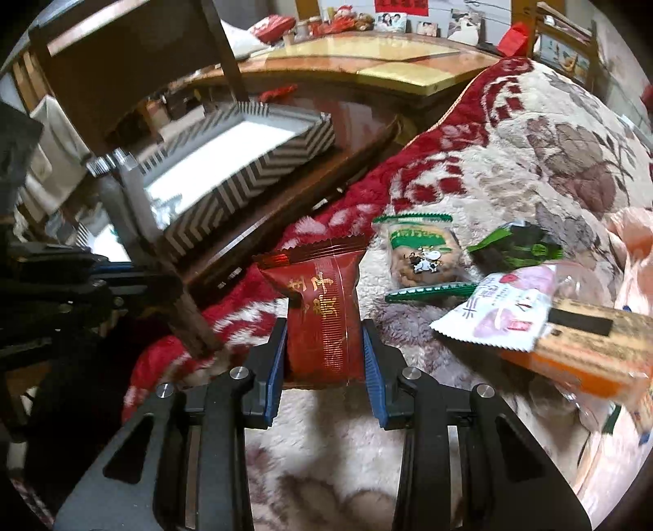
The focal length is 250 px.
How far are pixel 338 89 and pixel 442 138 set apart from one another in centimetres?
36.0

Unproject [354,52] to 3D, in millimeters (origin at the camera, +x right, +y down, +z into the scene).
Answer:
(96, -651, 554)

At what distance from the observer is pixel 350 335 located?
97 millimetres

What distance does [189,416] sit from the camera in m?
0.062

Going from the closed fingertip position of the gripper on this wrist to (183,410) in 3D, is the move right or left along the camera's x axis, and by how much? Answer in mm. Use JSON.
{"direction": "left", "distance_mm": 46}

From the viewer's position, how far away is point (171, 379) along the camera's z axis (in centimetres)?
15.6

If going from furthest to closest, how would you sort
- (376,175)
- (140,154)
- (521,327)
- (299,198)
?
(140,154), (376,175), (299,198), (521,327)

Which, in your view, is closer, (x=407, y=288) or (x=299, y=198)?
(x=407, y=288)

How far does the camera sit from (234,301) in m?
0.196

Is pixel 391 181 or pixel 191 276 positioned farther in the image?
pixel 391 181

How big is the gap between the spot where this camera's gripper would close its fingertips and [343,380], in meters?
0.037

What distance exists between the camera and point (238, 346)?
165 millimetres

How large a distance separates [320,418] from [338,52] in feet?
2.914

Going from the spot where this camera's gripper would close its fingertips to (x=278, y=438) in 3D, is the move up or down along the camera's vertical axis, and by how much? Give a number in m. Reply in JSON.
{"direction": "down", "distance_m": 0.067}

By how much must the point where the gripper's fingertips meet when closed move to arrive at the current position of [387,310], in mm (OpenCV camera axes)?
(38, -11, 19)

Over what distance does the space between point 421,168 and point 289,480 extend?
11.55 inches

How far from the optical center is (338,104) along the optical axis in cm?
32.9

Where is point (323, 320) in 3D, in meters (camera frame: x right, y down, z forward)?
(0.000, 0.021, 0.098)

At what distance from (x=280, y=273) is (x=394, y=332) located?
0.077 meters

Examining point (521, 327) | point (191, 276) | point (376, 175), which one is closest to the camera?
point (521, 327)

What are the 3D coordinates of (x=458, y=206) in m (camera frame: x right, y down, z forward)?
(0.120, -0.054, 0.196)

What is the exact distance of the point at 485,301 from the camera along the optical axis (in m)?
0.116

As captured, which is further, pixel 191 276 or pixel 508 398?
pixel 191 276

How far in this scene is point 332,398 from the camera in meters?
0.136

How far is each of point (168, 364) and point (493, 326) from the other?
225 millimetres

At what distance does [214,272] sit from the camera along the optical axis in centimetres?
20.0

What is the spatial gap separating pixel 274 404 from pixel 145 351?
187mm
